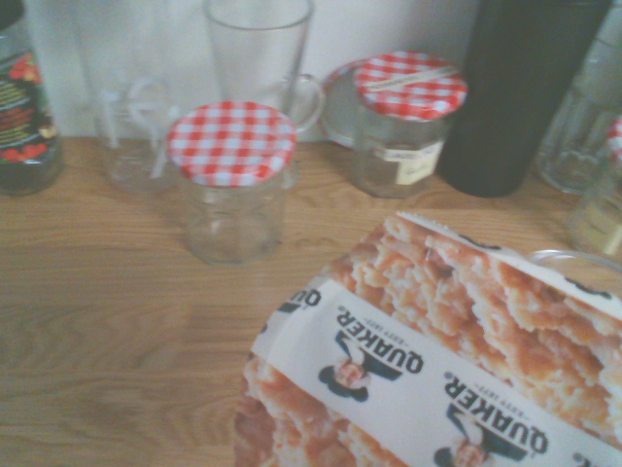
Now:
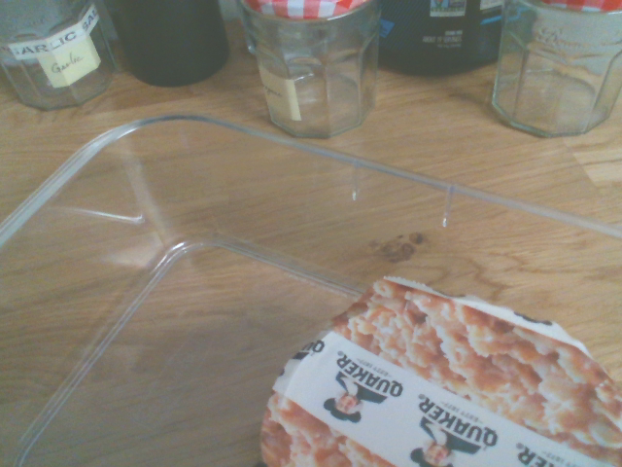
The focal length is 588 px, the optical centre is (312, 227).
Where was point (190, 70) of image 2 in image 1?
[497, 186]
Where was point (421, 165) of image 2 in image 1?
out of view
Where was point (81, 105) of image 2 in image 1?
[403, 198]
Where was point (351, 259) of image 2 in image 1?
out of view
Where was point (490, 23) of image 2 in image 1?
out of view
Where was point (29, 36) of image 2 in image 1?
[401, 145]
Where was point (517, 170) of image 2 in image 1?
out of view
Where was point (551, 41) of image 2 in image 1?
out of view
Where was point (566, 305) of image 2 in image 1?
out of view
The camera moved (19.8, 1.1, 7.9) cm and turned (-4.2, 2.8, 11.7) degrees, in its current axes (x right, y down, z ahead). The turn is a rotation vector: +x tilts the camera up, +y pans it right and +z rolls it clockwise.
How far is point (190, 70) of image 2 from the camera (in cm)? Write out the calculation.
Match in image 1: (497, 186)
Lens distortion: small
Without the rotation = (497, 186) rotated by (4.2, -2.8, -11.7) degrees = (451, 110)
Disparity in x = 451 − 190 = 261 px
Pixels from centre = 451 − 312 = 139 px
Depth = (focal length × move right − pixels from centre × move ahead) / disparity = (588 × 19.8 − 139 × 7.9) / 261 = (11642.4 − 1098.1) / 261 = 10544.3 / 261 = 40.4 cm
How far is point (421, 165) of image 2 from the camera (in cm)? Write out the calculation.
Match in image 1: out of view, so can't triangulate
Depth ≈ 34.5 cm
